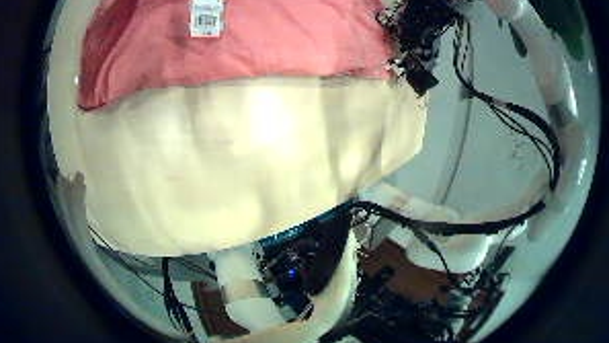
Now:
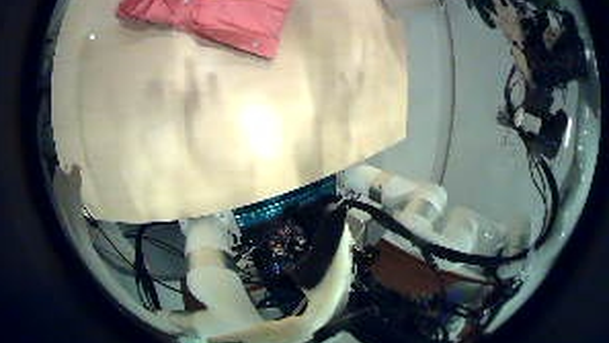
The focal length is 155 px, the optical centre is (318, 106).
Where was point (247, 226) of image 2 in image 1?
[269, 245]
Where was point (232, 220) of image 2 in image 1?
[257, 244]
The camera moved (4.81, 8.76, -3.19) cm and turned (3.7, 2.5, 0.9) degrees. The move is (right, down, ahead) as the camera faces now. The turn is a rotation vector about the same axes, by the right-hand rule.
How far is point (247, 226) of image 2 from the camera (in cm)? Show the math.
Match in image 1: (269, 245)
Lens distortion: too large to triangulate
Depth by eye ≈ 31.5 cm
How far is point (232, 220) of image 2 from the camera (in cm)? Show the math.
Match in image 1: (257, 244)
Lens distortion: too large to triangulate
Depth by eye ≈ 28.4 cm
